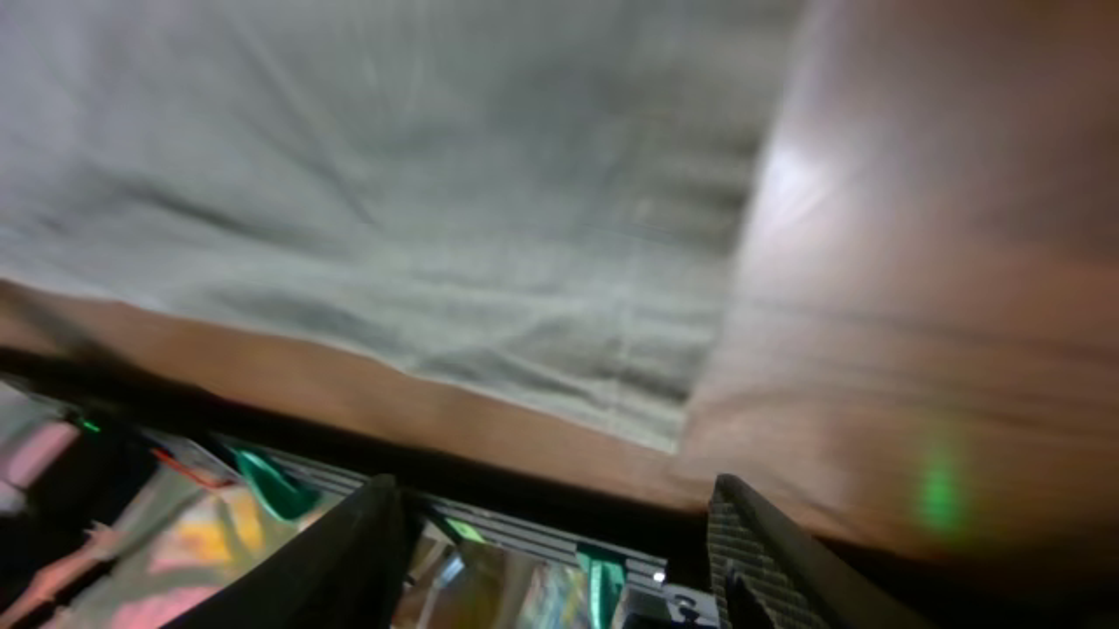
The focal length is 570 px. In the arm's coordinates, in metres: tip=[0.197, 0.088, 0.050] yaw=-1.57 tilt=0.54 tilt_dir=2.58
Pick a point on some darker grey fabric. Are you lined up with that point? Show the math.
Darker grey fabric: pixel (417, 182)
Going straight down, the gripper lands at: (640, 255)
Offset right in the picture: about -0.059 m
Offset up in the picture: about 0.006 m
Picture right, in the arm's axes = (cos(yaw), sin(yaw)) = (cos(-1.57), sin(-1.57)) = (0.001, -1.000)
Picture up, in the arm's axes = (-sin(yaw), cos(yaw)) = (1.000, 0.001)
Move = offset right * picture right + offset up * picture up = -0.059 * (0.001, -1.000) + 0.006 * (1.000, 0.001) = (0.006, 0.059) m
New position = tip + move = (0.197, 0.088) + (0.006, 0.059) = (0.203, 0.147) m
Length of the move = sqrt(0.006^2 + 0.059^2) = 0.059 m
Lined up (within 0.02 m)? 0.059 >= 0.02, so no
